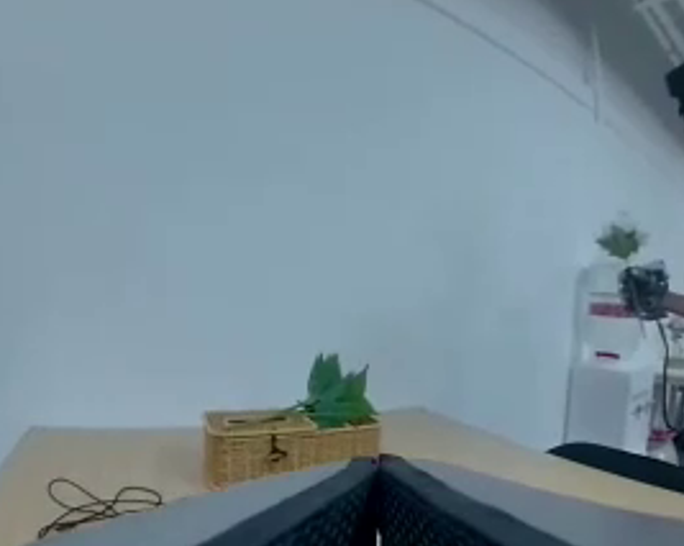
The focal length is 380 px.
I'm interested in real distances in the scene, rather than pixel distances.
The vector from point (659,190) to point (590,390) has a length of 5.3 feet.
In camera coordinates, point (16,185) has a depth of 2.2 feet.
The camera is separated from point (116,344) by 2.5 feet.
